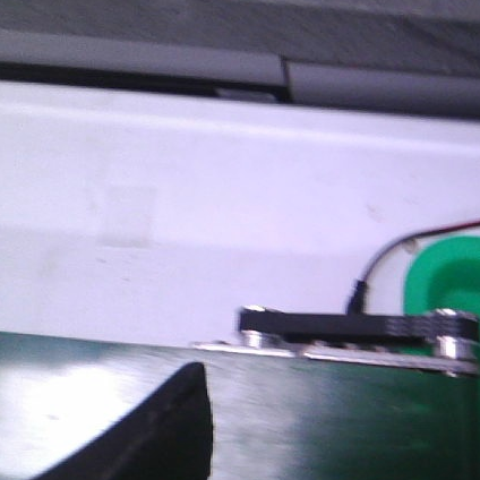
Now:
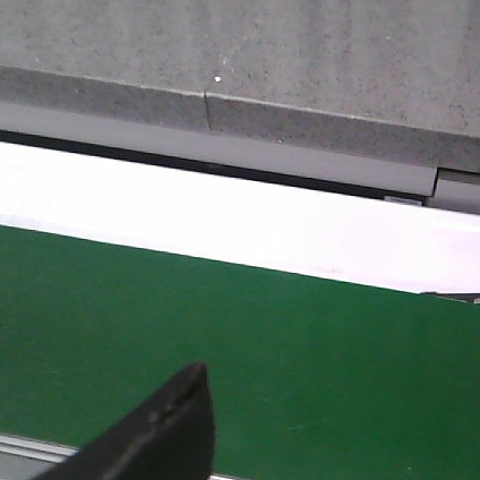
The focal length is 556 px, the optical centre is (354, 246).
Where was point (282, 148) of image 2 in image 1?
[24, 33]
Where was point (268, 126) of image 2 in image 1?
out of view
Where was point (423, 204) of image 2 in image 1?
[279, 98]
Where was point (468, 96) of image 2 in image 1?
out of view
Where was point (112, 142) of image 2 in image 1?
out of view
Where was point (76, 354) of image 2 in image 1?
out of view
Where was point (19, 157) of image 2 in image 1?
out of view
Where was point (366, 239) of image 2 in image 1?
[183, 179]
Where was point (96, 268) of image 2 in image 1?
out of view
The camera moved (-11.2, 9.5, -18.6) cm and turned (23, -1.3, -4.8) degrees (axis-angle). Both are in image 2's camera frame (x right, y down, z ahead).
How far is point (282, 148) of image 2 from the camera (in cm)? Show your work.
Match in image 1: (24, 33)
Lens distortion: small
With the camera's turn undone = (24, 33) rotated by (-23, 1.3, 4.8) degrees = (73, 243)
Shift in x = 73 - 282 = -209 px
Pixels from centre = 73 - 354 = -281 px
Depth = (focal length * move right - pixels from centre * move ahead) / shift = (556 * (-11.2) - (-281) * (-18.6)) / (-209) = (-6227.2 - 5226.6) / (-209) = -11453.8 / (-209) = 54.8 cm
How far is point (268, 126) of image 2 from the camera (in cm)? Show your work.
Match in image 1: out of view, so can't triangulate
Estimated depth: about 51.6 cm
